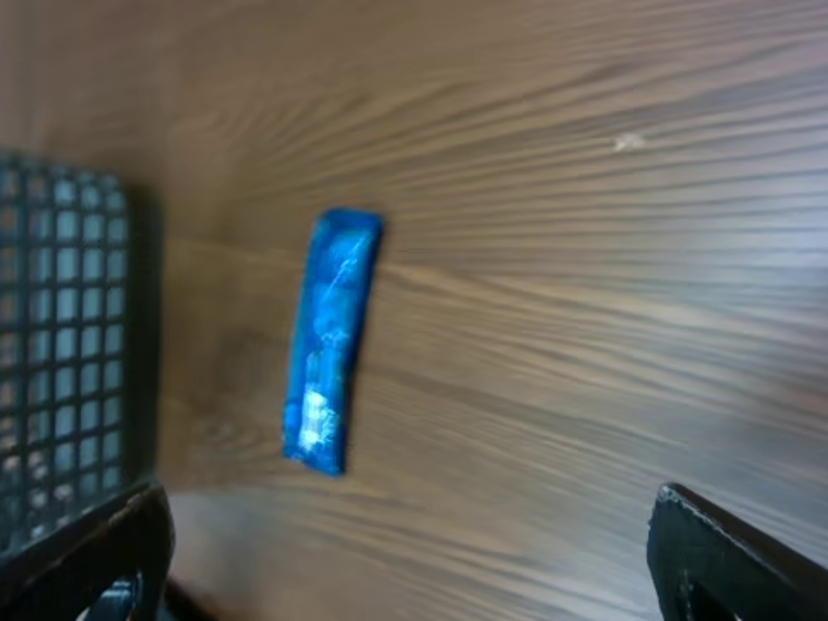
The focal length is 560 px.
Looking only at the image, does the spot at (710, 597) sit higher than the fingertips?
no
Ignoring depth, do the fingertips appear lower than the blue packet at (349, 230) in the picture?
yes
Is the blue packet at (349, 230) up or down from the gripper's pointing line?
down
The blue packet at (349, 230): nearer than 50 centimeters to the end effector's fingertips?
yes
